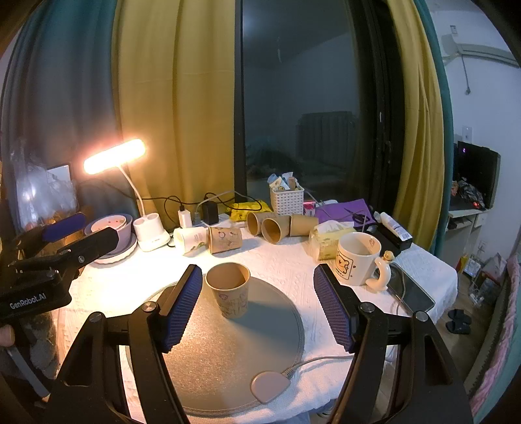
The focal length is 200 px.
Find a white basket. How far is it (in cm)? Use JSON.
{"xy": [288, 202], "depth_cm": 63.1}
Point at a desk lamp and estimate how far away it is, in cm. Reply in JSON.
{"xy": [150, 233], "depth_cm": 55.5}
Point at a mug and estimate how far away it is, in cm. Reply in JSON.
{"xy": [357, 261], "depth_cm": 35.0}
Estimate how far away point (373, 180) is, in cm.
103.2
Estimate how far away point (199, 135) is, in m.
0.533
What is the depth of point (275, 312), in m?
0.331
